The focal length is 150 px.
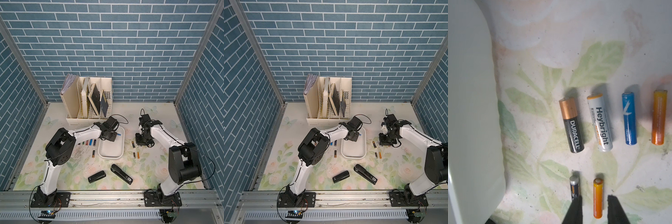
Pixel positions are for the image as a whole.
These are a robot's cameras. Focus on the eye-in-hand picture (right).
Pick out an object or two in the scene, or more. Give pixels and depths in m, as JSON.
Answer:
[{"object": "small orange battery", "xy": [597, 186], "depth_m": 0.150}, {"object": "dark blue battery", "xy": [574, 185], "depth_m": 0.159}]

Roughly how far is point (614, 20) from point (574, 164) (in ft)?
0.43

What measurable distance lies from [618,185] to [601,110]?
0.08m

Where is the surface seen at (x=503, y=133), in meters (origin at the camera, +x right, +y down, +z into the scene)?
(-0.060, 0.023, 0.184)

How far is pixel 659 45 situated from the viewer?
10.5cm

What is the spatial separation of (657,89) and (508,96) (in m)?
0.14

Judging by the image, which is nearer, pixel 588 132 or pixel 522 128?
pixel 588 132

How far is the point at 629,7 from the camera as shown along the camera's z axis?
0.351 ft

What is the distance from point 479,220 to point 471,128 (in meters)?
0.08

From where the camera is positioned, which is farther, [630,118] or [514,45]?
[514,45]

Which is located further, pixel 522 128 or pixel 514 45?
pixel 522 128

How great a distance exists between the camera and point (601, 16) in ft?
0.38

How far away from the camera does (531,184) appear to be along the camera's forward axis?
0.627 feet

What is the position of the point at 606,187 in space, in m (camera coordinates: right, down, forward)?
(0.051, 0.076, 0.156)

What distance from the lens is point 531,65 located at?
5.85 inches

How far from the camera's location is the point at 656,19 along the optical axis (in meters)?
0.10

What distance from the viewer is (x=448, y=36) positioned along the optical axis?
0.366 feet

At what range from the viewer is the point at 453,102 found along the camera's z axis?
0.12 meters
